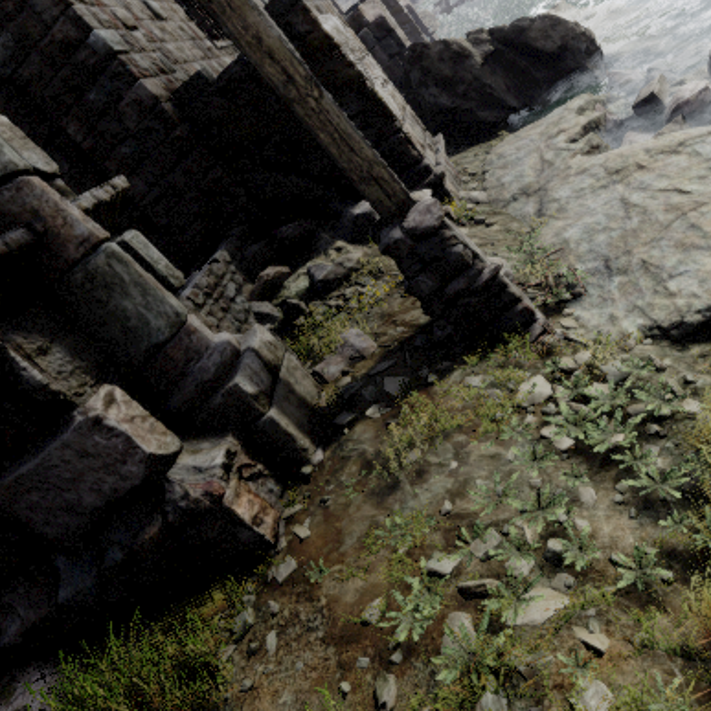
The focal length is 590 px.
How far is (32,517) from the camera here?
155 inches

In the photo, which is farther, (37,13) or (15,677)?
(37,13)

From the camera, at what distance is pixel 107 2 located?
26.1 feet

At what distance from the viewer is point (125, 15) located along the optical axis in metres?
8.10

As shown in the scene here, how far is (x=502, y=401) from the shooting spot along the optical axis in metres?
3.88

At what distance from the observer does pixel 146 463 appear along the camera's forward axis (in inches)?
148

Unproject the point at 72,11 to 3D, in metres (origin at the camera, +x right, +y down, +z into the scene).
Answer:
(-3.41, -4.19, 7.11)

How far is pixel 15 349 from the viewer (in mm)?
3511

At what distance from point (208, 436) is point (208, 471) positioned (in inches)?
15.5

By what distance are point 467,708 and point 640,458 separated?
150cm

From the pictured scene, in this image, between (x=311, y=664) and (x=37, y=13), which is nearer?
(x=311, y=664)

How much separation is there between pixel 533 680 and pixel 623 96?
10058mm

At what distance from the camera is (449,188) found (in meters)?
8.17

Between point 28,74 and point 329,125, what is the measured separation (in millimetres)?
5579

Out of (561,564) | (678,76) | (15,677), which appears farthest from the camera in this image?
(678,76)

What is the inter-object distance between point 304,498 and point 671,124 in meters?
6.57

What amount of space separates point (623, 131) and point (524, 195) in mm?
2074

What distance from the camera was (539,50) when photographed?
417 inches

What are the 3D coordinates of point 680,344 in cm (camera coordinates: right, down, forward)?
(233, -8, 400)

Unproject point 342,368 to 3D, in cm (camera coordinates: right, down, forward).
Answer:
(-9, 9, 531)

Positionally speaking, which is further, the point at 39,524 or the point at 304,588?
the point at 39,524

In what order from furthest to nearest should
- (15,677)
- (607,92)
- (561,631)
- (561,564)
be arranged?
(607,92), (15,677), (561,564), (561,631)

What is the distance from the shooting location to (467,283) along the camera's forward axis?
176 inches
